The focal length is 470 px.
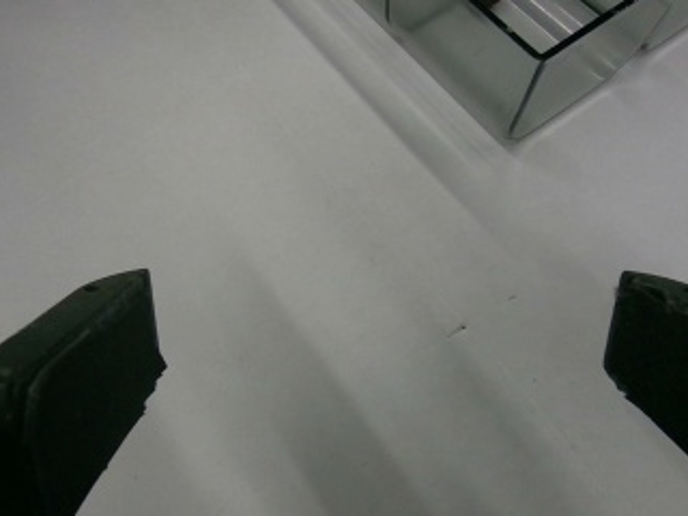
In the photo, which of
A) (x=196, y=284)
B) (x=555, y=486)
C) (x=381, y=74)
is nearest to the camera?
(x=555, y=486)

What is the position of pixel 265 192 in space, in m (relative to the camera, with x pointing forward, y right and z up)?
(0.158, -0.027, 0.022)

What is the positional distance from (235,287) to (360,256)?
0.133 ft

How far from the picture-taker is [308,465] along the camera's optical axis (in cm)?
12.9

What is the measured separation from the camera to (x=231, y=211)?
0.157 meters

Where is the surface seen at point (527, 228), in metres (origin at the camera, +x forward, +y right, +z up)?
(0.148, 0.058, 0.009)

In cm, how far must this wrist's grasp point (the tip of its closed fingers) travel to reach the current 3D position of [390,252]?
3.7

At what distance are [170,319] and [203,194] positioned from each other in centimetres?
4.4

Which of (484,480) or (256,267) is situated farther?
(256,267)

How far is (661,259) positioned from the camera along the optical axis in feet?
0.467

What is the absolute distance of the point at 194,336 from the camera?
143 mm

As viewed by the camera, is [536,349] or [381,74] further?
[381,74]

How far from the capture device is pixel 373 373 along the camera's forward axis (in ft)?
0.447

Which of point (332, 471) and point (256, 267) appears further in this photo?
point (256, 267)

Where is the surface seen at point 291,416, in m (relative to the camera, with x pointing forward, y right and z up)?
(0.133, -0.015, -0.045)

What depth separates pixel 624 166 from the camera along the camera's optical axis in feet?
0.503

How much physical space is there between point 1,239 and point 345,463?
137 mm

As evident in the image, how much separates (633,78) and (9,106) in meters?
0.232

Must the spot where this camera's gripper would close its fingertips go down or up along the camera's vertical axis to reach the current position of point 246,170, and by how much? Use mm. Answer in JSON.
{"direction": "up", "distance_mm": 36}

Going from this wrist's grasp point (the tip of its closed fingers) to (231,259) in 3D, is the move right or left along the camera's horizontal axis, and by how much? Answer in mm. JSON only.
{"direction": "left", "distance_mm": 45}

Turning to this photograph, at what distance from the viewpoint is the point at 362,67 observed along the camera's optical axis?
0.173 metres

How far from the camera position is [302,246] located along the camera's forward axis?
0.495ft

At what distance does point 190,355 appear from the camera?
141 mm

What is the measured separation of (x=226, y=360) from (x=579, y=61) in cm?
13.2

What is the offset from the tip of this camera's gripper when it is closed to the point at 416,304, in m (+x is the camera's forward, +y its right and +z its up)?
(0.030, 0.014, -0.008)

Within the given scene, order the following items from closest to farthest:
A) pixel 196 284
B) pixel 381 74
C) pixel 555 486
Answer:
pixel 555 486, pixel 196 284, pixel 381 74

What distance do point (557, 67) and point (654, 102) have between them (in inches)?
2.52
